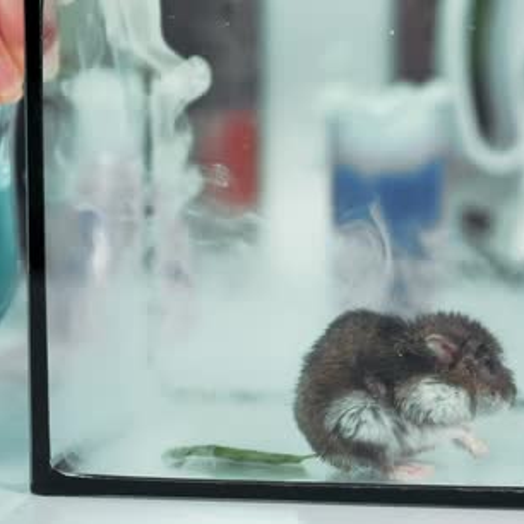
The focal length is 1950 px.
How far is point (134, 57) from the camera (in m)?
0.634
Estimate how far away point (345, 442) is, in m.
0.616
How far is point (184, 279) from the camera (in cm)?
66.4
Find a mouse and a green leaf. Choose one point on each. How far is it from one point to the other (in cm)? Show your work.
Mouse: at (399, 391), depth ≈ 61.2 cm
Green leaf: at (232, 456), depth ≈ 62.8 cm
Offset across the image ≈ 5.8 cm
Depth offset = 62.8 - 61.2 = 1.6 cm
Total distance = sqrt(offset across the image^2 + depth offset^2) = sqrt(5.8^2 + 1.6^2) = 6.0 cm
